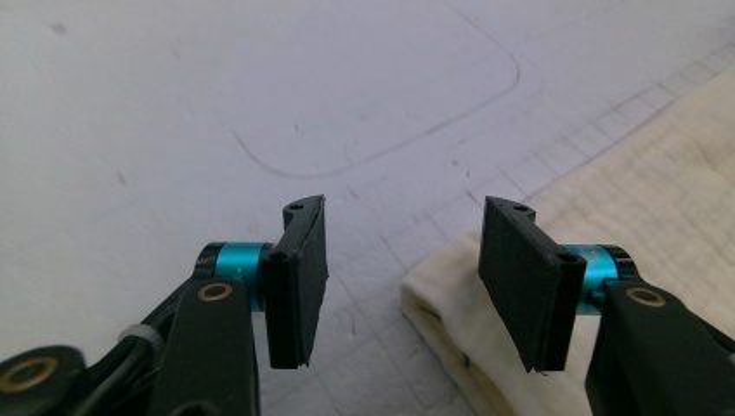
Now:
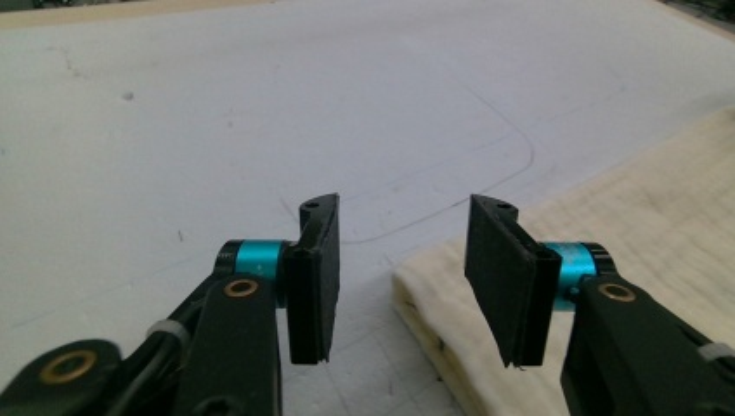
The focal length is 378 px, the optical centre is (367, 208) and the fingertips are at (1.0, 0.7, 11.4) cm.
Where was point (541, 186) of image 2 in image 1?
[528, 107]
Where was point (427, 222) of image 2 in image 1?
[398, 152]
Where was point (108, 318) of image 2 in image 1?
[41, 269]
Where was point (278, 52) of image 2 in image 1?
out of view
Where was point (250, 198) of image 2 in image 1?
[200, 135]
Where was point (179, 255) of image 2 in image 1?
[120, 199]
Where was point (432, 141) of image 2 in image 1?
[406, 63]
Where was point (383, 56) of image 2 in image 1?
out of view
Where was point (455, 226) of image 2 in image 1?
[429, 154]
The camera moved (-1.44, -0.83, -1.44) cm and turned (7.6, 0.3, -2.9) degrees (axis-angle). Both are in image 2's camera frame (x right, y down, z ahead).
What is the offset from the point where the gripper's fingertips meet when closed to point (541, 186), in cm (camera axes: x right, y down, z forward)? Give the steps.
Match in image 1: (528, 107)
Lens distortion: small
With the camera's turn undone = (528, 107) rotated by (-7.6, -0.3, 2.9) degrees = (525, 167)
Disparity in y = 167 - 186 = -19 px
Pixels from centre = 167 - 208 = -41 px
Depth = (focal length * move down - pixels from centre * move ahead) / disparity = (378 * (-0.83) - (-41) * (-1.44)) / (-19) = (-313.74 - 59.04) / (-19) = -372.78 / (-19) = 19.6 cm
Right of the camera = (x - centre x) * depth / focal length = (541 - 367) * 19.6 / 378 = 9.0 cm
Down from the camera = (y - centre y) * depth / focal length = (186 - 208) * 19.6 / 378 = -1.1 cm
From the fingertips = (right, down, depth) - fingertips = (9.0, -1.1, 19.6) - (1.0, 0.7, 11.4) = (8.0, -1.8, 8.2) cm
Between the fingers? no
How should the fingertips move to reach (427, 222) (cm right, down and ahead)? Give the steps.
Match in image 1: (398, 152)
Lens distortion: small
With the camera's turn undone = (398, 152) rotated by (-7.6, -0.3, 2.9) degrees = (397, 204)
Disparity in x = 397 - 427 = -30 px
Pixels from centre = 397 - 367 = 30 px
Depth = (focal length * move right - pixels from centre * move ahead) / disparity = (378 * (-1.44) - 30 * (-1.44)) / (-30) = (-544.32 - (-43.2)) / (-30) = -501.12 / (-30) = 16.7 cm
Right of the camera = (x - centre x) * depth / focal length = (427 - 367) * 16.7 / 378 = 2.7 cm
Down from the camera = (y - centre y) * depth / focal length = (222 - 208) * 16.7 / 378 = 0.6 cm
From the fingertips = (right, down, depth) - fingertips = (2.7, 0.6, 16.7) - (1.0, 0.7, 11.4) = (1.7, -0.1, 5.3) cm
Between the fingers? no
